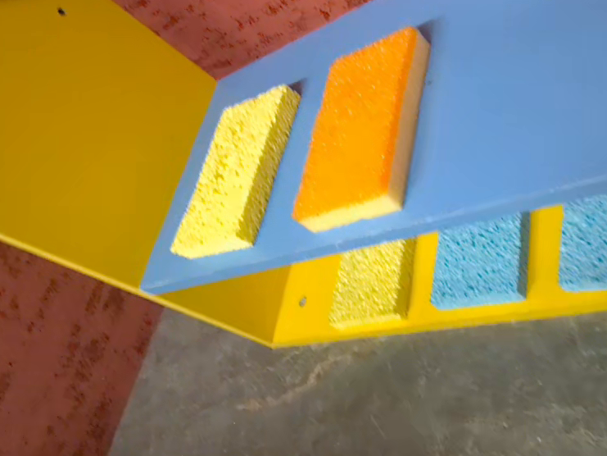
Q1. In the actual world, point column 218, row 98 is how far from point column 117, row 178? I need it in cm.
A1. approximately 11.7 centimeters

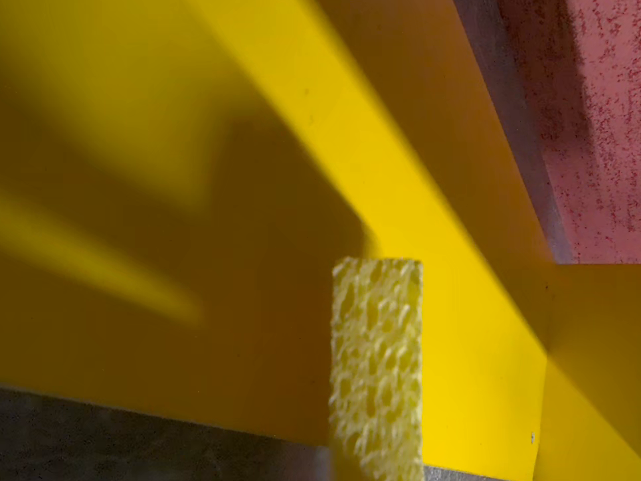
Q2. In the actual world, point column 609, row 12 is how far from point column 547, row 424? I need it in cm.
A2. approximately 32.1 centimeters

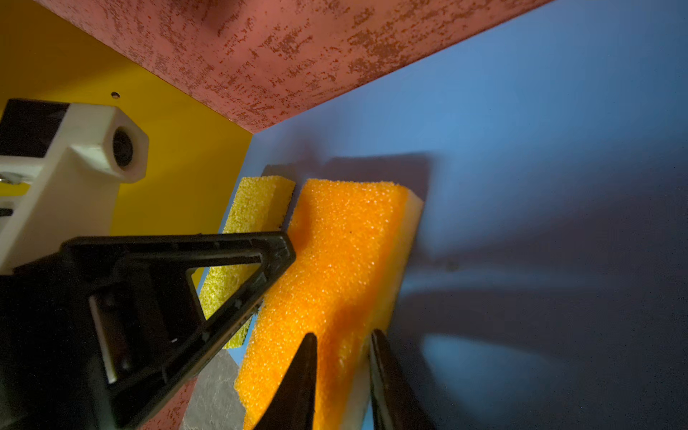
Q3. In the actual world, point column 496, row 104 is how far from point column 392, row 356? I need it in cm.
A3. approximately 10.2 centimeters

